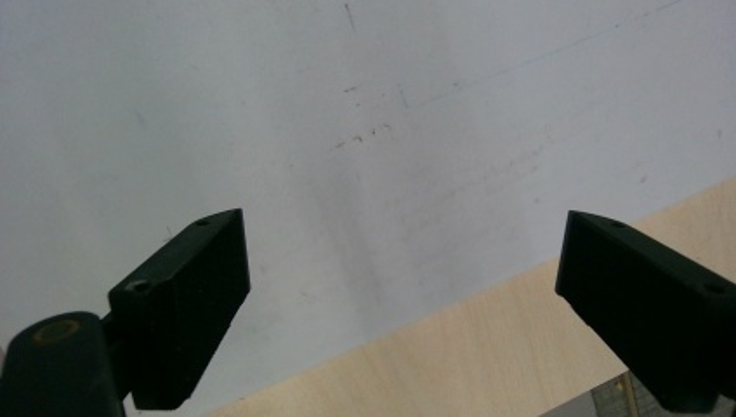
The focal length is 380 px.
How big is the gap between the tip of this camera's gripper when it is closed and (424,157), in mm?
118

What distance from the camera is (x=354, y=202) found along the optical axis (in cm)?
21.8

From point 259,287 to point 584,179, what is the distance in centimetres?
21.1

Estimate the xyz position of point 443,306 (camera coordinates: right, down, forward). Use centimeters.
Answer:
(4.7, 6.1, 23.3)

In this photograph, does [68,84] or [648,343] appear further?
[68,84]

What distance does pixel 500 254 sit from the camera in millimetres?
236

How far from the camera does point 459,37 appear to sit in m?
0.218

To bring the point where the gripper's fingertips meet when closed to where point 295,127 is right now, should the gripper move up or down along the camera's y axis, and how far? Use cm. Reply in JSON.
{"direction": "up", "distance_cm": 5.1}

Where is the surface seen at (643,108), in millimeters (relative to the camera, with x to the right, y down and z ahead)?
(178, -64, 241)

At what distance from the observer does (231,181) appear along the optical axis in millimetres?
206

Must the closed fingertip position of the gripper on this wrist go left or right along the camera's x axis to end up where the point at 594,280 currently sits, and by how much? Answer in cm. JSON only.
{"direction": "right", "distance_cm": 4.3}

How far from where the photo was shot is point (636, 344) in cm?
7.6

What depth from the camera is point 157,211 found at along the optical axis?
202 millimetres

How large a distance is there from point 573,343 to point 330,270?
183 mm

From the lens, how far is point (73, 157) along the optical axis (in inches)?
7.60

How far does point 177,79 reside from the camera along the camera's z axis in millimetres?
197

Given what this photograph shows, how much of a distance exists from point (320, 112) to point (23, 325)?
0.194 metres

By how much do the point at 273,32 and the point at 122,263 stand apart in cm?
14.8

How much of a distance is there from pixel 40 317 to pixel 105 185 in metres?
0.078

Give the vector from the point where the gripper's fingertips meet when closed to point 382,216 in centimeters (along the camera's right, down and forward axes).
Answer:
(0.0, -0.2, 10.9)

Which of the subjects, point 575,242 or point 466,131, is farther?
point 466,131

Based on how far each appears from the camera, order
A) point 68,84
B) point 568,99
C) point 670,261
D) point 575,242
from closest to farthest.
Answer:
point 670,261 → point 575,242 → point 68,84 → point 568,99

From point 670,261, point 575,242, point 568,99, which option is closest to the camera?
point 670,261

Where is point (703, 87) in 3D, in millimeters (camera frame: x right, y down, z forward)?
(221, -79, 247)

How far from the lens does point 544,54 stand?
227 millimetres

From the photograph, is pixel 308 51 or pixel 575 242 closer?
pixel 575 242

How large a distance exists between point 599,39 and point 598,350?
21.1cm
